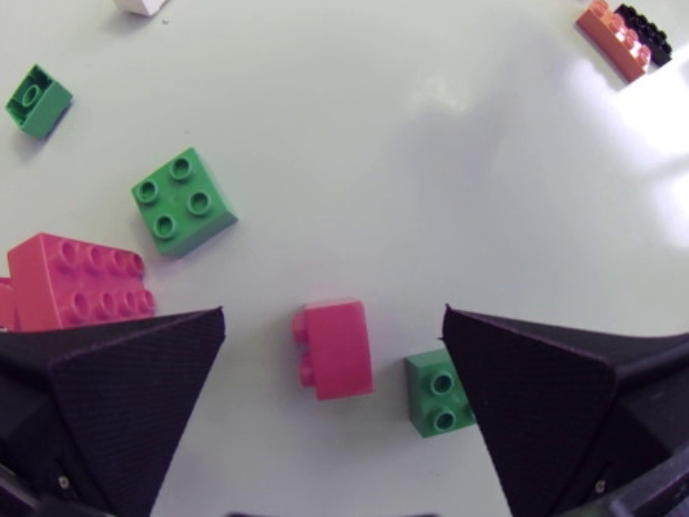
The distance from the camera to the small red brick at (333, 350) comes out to 10.9 cm.
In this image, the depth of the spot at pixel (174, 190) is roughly 11.9 cm.
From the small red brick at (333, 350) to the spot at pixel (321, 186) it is 6.9 cm.
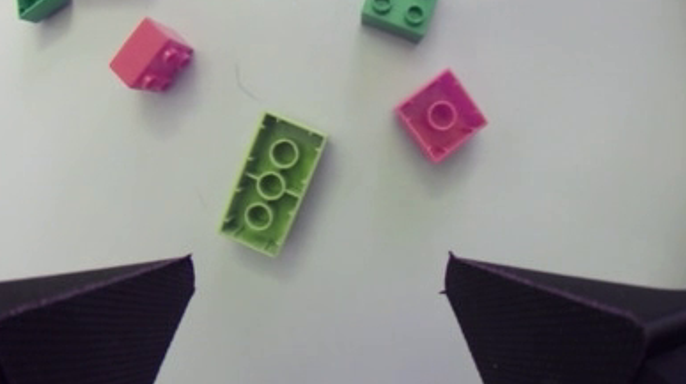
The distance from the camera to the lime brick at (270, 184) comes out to 18.7 cm.
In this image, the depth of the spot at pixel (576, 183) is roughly 19.8 cm.
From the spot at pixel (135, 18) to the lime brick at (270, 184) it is 12.5 cm.
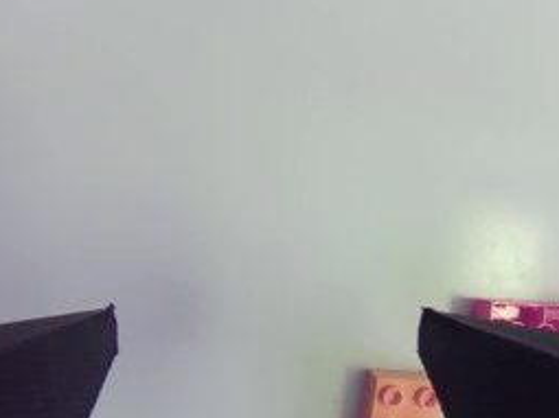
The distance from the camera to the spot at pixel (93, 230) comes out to 22.2 cm.
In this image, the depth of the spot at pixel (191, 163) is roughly 22.6 cm.
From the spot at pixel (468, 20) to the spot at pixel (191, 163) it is 16.0 cm.
